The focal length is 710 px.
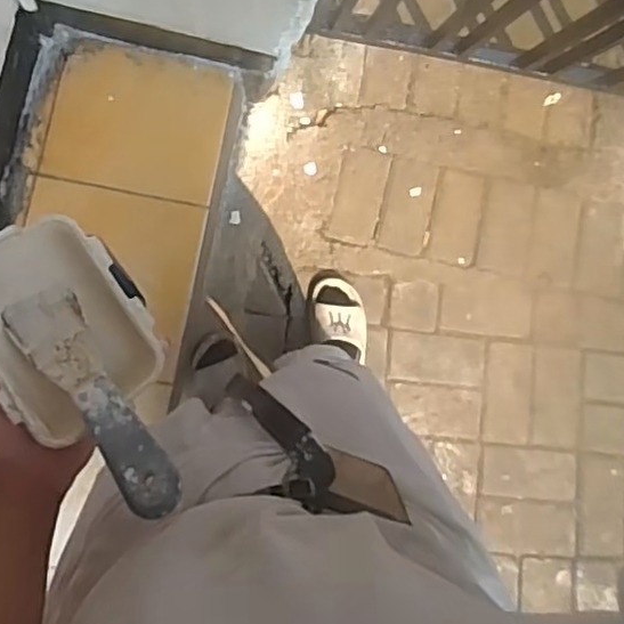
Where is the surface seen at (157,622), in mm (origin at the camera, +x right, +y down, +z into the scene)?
(-73, 137, 372)

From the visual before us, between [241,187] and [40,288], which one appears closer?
[40,288]

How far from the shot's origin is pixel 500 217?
1.57m

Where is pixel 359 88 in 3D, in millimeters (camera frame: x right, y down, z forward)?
(106, -495, 1496)

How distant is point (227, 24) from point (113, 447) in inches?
28.03

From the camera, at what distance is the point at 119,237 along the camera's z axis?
118.7cm

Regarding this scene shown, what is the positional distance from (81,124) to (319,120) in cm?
53.1

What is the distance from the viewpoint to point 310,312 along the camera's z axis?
145.8cm

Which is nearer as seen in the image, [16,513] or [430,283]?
[16,513]

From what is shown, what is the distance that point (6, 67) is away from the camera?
3.369ft

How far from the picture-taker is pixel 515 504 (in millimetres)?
1598

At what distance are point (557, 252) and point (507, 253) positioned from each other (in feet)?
0.37

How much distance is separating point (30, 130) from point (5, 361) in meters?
0.77

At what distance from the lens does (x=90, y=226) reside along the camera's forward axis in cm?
117.3

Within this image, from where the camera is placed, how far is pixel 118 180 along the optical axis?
3.867ft

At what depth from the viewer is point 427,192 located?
1530mm

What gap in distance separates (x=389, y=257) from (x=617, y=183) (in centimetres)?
55.1

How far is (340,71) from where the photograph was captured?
1.49m

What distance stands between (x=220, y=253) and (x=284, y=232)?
140mm

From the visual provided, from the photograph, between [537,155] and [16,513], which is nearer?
[16,513]

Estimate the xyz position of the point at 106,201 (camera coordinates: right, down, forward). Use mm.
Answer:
(-347, -193, 1179)
